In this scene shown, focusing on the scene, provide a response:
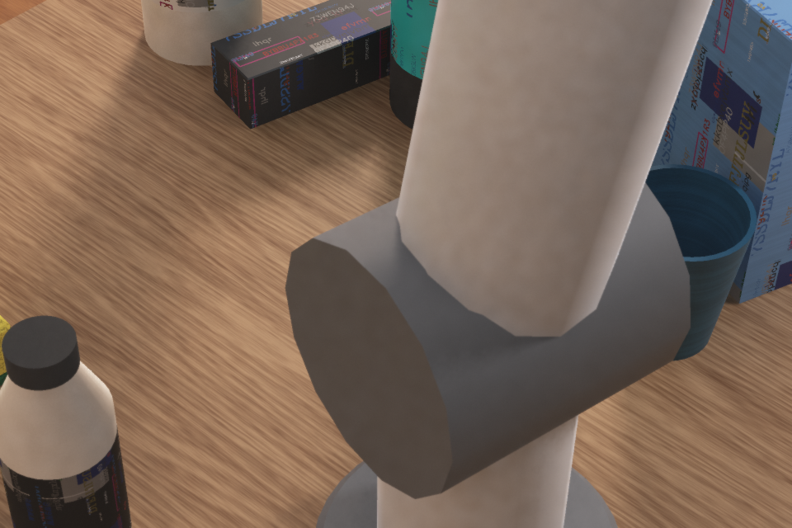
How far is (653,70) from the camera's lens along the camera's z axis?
48.8 centimetres

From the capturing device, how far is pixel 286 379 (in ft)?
2.805

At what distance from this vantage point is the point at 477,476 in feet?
2.115

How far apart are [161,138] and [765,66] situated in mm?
369

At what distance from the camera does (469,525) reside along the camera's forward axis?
26.19 inches

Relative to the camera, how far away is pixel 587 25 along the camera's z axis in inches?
18.44

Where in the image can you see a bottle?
[58,433]

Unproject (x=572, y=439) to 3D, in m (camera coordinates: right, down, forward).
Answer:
(0.071, 0.070, 0.669)

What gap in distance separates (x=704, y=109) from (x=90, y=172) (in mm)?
354

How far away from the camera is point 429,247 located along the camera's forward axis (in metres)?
0.569

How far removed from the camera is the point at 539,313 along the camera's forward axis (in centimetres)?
57.6

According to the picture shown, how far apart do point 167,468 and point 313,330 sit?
0.672 feet

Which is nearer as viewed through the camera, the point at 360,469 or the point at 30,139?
the point at 360,469

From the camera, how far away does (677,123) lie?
0.899 metres

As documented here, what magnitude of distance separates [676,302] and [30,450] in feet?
0.887

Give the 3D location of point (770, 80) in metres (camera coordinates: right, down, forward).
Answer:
(0.181, -0.089, 0.811)

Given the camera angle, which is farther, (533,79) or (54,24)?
(54,24)

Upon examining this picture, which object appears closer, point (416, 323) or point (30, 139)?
point (416, 323)
